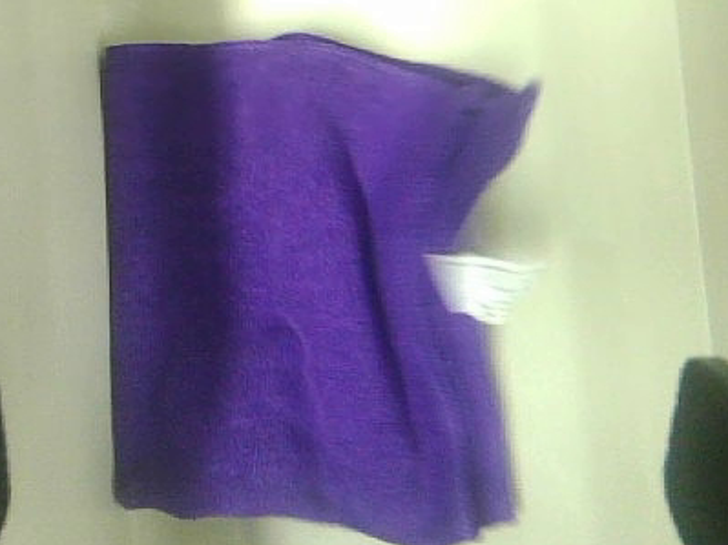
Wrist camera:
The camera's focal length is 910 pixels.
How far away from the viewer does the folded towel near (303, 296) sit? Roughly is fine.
347 millimeters
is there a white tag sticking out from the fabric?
Yes, a white tag is sticking out from the fabric's right side.
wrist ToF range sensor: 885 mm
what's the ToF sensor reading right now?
The wrist ToF sensor reads 885 mm.
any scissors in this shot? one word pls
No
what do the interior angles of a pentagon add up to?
540 degrees
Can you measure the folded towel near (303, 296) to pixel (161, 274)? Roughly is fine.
58 millimeters
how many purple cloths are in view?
There is one purple cloth in view.
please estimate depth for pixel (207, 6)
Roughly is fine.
359 millimeters
